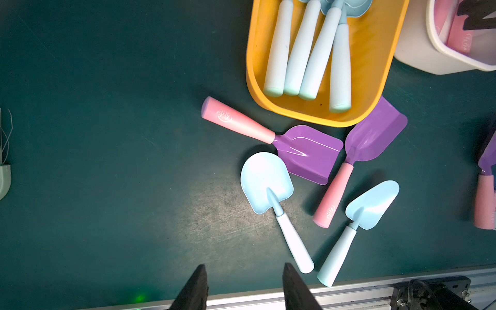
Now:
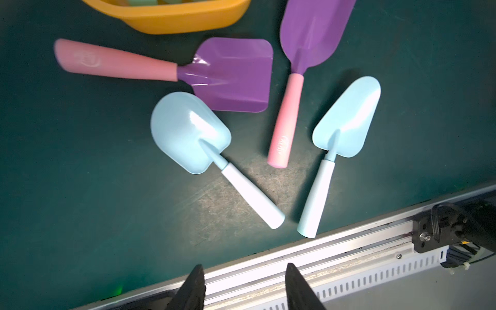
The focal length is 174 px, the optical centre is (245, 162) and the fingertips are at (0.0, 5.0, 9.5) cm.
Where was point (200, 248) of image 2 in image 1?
[234, 274]
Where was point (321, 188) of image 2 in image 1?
[345, 248]
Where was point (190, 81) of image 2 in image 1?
[278, 146]
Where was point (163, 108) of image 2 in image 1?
[254, 159]
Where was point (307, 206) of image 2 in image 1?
[329, 259]
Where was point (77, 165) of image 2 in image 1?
[163, 180]
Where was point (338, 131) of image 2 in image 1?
[362, 208]
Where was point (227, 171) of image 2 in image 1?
[282, 218]
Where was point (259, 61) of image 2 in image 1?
[330, 150]
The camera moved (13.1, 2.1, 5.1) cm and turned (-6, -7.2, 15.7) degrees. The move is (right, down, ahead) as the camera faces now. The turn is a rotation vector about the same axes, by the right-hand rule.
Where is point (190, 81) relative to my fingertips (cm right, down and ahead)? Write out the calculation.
Same point in image 1: (278, 146)
Lens distortion: small
Corrected for the turn = (278, 146) rotated by (6, 7.2, -15.7) degrees = (293, 115)
Disparity in x = 293 - 190 = 103 px
Pixels from centre = 293 - 245 = 48 px
Depth = (focal length · move right - pixels from centre · move ahead) / disparity = (174 · 13.1 - 48 · 5.1) / 103 = (2279.4 - 244.8) / 103 = 2034.6 / 103 = 19.8 cm
Right of the camera ≈ -6.3 cm
Down from the camera ≈ -8.7 cm
From the fingertips = (right, down, depth) - fingertips = (-6.3, -8.7, 19.8) - (0.0, 5.0, 9.5) = (-6.3, -13.7, 10.3) cm
Between the fingers? no
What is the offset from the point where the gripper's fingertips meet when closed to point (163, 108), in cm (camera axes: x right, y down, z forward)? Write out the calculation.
Same point in image 1: (254, 159)
Lens distortion: small
Corrected for the turn = (254, 159) rotated by (6, 7.2, -15.7) degrees = (272, 135)
Disparity in x = 272 - 163 = 109 px
Pixels from centre = 272 - 245 = 27 px
Depth = (focal length · move right - pixels from centre · move ahead) / disparity = (174 · 13.1 - 27 · 5.1) / 109 = (2279.4 - 137.7) / 109 = 2141.7 / 109 = 19.6 cm
Right of the camera ≈ -9.3 cm
Down from the camera ≈ -5.8 cm
From the fingertips = (right, down, depth) - fingertips = (-9.3, -5.8, 19.6) - (0.0, 5.0, 9.5) = (-9.3, -10.8, 10.1) cm
Between the fingers? no
